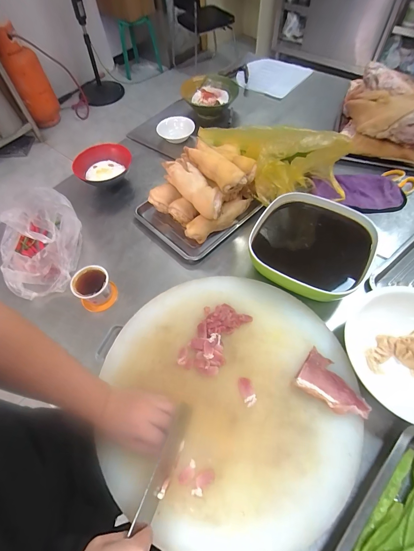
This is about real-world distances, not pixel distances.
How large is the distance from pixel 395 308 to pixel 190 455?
1.535ft

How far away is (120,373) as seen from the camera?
0.53 metres

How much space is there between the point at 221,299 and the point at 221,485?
31.9 centimetres

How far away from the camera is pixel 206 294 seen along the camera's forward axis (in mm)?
607

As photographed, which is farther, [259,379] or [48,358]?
[259,379]

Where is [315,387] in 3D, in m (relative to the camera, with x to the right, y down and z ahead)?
(0.183, 0.190, 0.473)

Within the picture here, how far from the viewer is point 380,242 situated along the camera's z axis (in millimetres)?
697

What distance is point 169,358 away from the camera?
0.55 metres

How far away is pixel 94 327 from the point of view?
0.62 meters

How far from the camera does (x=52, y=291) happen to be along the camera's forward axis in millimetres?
667

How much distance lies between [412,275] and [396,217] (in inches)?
6.96

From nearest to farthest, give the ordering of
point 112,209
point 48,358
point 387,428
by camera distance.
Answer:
point 48,358, point 387,428, point 112,209

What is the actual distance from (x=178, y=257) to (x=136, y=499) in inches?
19.04

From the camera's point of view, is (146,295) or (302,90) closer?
(146,295)

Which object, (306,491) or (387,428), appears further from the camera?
(387,428)

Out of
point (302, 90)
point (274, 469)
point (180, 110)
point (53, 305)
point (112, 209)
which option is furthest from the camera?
point (302, 90)

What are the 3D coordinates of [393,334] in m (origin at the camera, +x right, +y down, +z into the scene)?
(0.374, 0.119, 0.564)

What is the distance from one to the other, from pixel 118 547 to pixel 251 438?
0.23 metres

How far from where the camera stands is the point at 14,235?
68.2cm

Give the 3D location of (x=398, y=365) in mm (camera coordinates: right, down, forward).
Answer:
(372, 175, 547)

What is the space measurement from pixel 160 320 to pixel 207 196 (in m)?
0.31

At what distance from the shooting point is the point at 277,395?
0.50 m

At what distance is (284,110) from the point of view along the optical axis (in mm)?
1076
